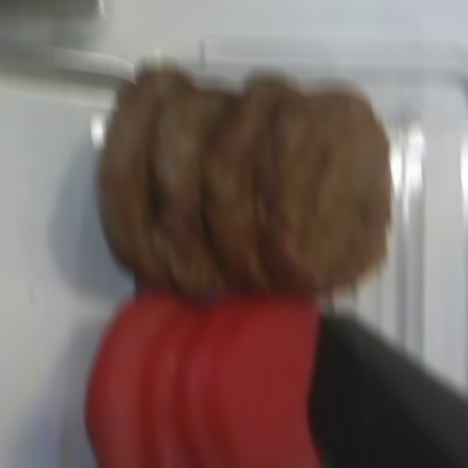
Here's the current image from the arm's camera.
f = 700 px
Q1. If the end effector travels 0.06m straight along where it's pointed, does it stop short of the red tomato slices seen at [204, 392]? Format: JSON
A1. {"value": true}

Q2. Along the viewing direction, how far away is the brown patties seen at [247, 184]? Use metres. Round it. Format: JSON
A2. {"value_m": 0.27}

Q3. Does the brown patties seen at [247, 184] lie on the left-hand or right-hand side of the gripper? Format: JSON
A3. {"value": "right"}

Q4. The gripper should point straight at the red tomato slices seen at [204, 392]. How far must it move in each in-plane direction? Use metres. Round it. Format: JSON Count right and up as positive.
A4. {"right_m": 0.02, "up_m": -0.10}

